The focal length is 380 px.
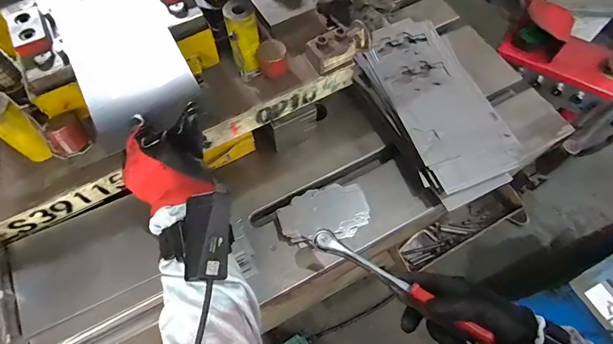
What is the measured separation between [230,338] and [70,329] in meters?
0.273

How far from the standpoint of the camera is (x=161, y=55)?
45.9cm

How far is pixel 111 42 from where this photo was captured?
46.9 cm

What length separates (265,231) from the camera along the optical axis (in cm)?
57.8

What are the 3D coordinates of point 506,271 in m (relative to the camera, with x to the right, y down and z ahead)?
(0.838, 0.418, 1.617)

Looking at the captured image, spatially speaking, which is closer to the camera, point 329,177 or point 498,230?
point 329,177

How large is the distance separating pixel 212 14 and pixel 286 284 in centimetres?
40.5

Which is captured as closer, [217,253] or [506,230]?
[217,253]

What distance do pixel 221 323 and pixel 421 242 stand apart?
2.027 feet

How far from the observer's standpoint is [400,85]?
631mm

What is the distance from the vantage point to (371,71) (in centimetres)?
64.4

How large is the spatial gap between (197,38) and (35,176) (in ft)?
0.910

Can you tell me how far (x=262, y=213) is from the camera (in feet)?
1.975

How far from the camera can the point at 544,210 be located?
1.662m

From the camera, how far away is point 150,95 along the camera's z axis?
434mm

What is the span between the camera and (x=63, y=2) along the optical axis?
0.492 m

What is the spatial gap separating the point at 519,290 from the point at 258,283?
143.5 cm

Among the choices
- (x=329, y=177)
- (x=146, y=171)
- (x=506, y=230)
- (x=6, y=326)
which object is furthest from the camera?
(x=506, y=230)

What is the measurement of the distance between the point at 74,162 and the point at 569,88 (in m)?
1.199

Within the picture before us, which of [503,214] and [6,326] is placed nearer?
[6,326]

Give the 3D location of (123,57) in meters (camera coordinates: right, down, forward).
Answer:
(-0.223, -0.139, 0.460)

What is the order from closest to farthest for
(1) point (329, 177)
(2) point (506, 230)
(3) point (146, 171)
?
(3) point (146, 171)
(1) point (329, 177)
(2) point (506, 230)

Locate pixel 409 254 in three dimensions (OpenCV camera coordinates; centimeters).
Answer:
(22.5, 18.0, 83.9)
